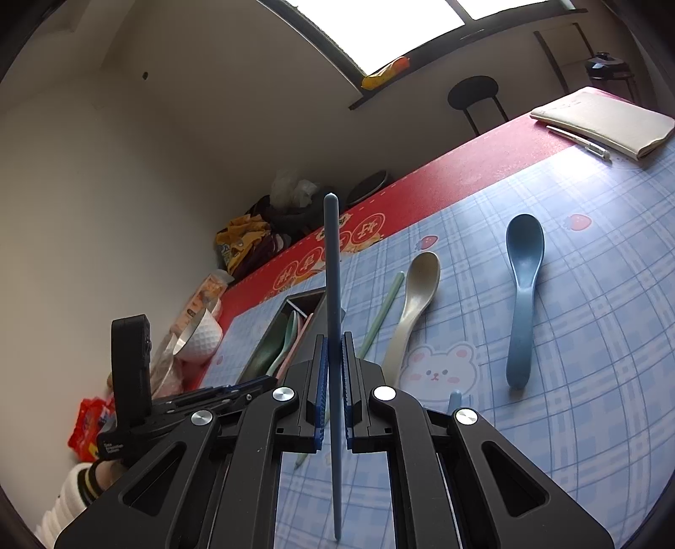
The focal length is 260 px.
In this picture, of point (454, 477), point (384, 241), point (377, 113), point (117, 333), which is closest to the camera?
point (454, 477)

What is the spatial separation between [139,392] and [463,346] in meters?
0.240

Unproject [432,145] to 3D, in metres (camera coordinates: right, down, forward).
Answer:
(0.454, -0.617, 1.015)

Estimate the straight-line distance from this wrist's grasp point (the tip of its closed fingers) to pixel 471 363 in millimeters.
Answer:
105

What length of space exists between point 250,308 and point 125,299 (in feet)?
1.945

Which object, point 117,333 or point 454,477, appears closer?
point 454,477

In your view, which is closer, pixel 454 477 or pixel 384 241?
pixel 454 477

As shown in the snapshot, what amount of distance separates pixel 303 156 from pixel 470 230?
3.707ft

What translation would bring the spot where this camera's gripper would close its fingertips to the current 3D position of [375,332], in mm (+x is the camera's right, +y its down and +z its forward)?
(41, 14, 123)

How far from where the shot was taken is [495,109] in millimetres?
770

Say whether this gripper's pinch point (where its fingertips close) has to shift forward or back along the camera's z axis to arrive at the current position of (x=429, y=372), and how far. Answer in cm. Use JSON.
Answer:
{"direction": "forward", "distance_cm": 5.3}

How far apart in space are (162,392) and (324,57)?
4.432ft

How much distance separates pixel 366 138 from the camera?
106.9 centimetres

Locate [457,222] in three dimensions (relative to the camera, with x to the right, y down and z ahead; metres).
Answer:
(0.148, -0.070, 0.280)

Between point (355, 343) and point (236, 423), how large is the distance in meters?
0.201

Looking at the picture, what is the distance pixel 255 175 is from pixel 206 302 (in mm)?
793

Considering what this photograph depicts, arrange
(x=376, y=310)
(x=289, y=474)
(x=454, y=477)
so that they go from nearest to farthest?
1. (x=454, y=477)
2. (x=289, y=474)
3. (x=376, y=310)

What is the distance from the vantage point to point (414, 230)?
0.337 metres

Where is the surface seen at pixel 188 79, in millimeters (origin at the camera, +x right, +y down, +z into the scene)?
(-800, -1118, 951)

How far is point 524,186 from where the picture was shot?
0.228 m

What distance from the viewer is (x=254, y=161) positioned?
4.091 ft

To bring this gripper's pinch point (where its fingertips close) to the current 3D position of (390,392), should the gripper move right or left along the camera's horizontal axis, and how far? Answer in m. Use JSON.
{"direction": "right", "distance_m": 0.018}

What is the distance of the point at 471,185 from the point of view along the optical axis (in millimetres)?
310

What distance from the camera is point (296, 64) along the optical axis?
883mm

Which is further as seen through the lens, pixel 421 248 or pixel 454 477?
pixel 421 248

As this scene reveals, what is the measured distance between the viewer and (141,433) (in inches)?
4.54

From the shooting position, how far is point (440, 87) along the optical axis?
0.818 meters
